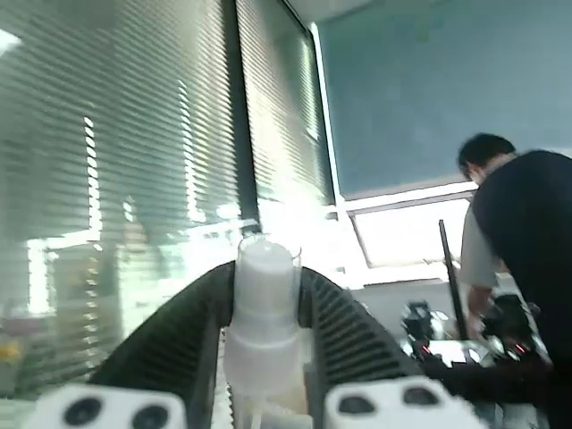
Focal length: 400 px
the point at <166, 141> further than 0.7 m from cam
Yes
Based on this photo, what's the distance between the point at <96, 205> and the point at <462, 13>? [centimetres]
The point at <462, 13> lies at a distance from the point at <96, 205> of about 191.4 cm.
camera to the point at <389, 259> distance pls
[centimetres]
The point at <389, 259> sits 215.5 cm from the camera.
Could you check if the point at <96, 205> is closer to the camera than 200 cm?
Yes
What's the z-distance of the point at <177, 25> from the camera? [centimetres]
The point at <177, 25> lies at roughly 111.8 cm from the camera.
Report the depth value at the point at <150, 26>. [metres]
The point at <150, 26> has a depth from the camera of 1.023 m.
